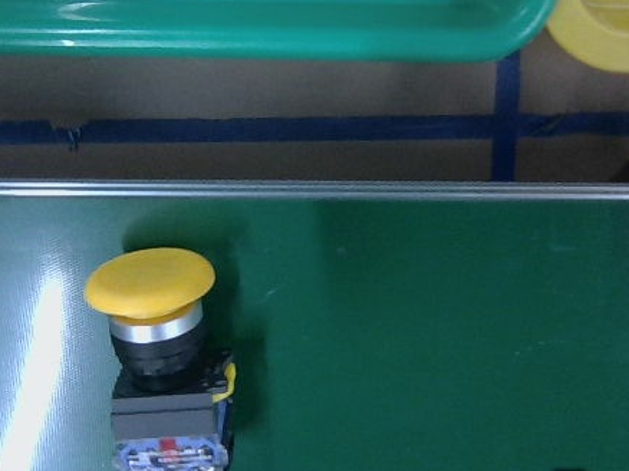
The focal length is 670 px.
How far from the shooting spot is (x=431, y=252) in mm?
222

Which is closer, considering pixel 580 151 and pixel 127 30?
pixel 127 30

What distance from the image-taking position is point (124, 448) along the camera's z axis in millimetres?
202

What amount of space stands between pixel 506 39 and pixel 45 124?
0.604 feet

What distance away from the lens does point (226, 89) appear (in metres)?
0.274

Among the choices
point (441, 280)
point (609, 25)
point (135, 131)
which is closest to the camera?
point (441, 280)

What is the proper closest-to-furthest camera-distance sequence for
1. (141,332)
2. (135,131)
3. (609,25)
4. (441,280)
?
1. (141,332)
2. (441,280)
3. (609,25)
4. (135,131)

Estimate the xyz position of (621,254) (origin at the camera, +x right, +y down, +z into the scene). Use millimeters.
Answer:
(101, 6, 224)

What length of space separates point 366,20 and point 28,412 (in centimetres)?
18.7

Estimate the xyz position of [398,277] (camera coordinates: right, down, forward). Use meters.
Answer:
(0.028, 0.014, 0.224)

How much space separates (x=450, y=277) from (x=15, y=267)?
145mm

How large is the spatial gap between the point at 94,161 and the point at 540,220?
0.179m

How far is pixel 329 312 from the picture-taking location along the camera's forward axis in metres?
0.227

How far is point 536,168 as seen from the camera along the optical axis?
0.941 ft

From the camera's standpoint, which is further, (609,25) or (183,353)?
(609,25)

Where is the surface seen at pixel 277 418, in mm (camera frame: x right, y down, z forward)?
(-13, 65, 236)

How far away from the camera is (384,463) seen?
24.1cm

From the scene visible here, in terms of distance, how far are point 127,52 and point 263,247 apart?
0.090 meters

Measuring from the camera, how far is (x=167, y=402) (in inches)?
7.88

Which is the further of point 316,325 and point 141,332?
point 316,325

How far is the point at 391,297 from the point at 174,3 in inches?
5.55

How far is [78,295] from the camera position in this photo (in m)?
0.223

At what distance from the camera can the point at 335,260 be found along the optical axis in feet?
0.729
